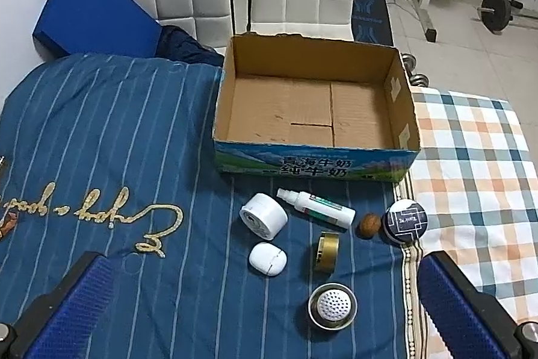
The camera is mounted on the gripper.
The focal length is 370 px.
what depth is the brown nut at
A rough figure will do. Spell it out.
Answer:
Five hundred fifty millimetres.
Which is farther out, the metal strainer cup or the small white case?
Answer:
The small white case.
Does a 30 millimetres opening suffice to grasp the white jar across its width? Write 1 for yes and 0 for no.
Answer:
0
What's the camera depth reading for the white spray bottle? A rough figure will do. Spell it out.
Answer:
Five hundred sixty-four millimetres.
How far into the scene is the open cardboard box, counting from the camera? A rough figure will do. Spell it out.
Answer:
Six hundred ninety-nine millimetres.
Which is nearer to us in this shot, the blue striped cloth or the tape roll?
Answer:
The tape roll.
